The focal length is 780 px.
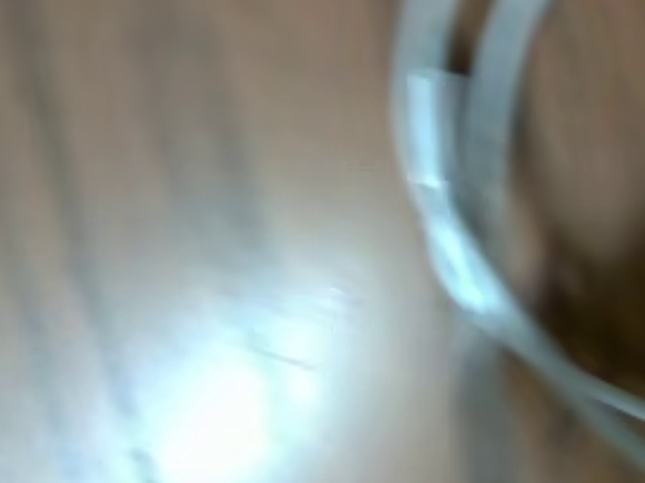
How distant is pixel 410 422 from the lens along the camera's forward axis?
132mm

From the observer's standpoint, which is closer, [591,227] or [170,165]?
[591,227]

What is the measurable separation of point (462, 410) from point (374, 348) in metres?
0.018

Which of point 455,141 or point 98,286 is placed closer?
point 455,141

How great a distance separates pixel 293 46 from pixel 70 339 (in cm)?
7.2

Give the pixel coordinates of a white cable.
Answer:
(455, 246)

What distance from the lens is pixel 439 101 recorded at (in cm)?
12.3

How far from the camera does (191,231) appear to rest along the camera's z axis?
0.461 feet

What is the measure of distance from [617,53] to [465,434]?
0.065 m

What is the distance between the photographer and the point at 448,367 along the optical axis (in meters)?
0.128

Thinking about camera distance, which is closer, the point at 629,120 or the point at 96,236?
the point at 629,120

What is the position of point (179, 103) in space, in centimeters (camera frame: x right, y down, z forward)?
(-2.5, -2.4, 13.8)

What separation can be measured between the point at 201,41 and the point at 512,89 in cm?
5.4

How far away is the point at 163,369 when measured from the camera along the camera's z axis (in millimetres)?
146

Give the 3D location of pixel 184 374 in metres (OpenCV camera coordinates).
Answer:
(-0.026, 0.025, 0.145)

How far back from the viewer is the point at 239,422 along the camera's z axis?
5.60 inches

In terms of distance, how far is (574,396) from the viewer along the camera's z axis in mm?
122

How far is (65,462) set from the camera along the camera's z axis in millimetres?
156
